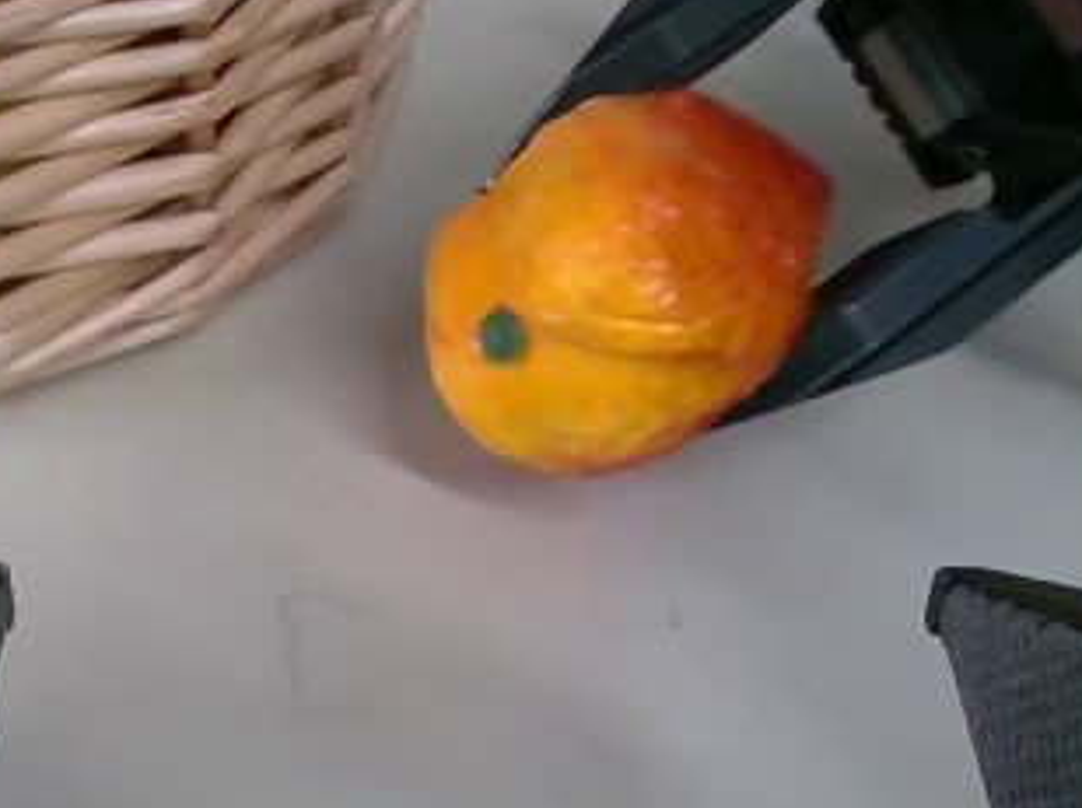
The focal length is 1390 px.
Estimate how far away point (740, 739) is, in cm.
18.4
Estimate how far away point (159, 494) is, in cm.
19.7
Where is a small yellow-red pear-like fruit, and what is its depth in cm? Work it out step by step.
Pixel: (625, 274)
Endpoints: (467, 428), (780, 137)
Size in the image = sqrt((780 - 467)^2 + (428 - 137)^2) = 427 px
Physical size: about 5.5 cm
Distance = focal length * physical size / size in the image = 1390 * 5.5 / 427 = 17.9 cm
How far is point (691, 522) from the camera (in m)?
0.205
